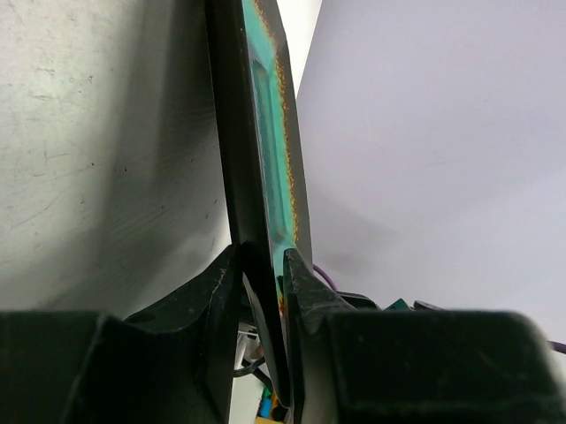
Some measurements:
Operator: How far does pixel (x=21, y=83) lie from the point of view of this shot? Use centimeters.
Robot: The camera is 7.9 cm from pixel (x=21, y=83).
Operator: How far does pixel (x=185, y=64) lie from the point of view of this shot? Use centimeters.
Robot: The camera is 15.5 cm from pixel (x=185, y=64).
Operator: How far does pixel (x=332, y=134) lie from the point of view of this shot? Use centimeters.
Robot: The camera is 61.5 cm from pixel (x=332, y=134).
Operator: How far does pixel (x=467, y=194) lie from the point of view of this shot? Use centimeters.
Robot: The camera is 61.4 cm from pixel (x=467, y=194).
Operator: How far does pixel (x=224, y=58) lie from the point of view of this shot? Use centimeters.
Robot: The camera is 12.5 cm from pixel (x=224, y=58).
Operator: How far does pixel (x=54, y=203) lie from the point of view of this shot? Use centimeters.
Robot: The camera is 10.1 cm from pixel (x=54, y=203).
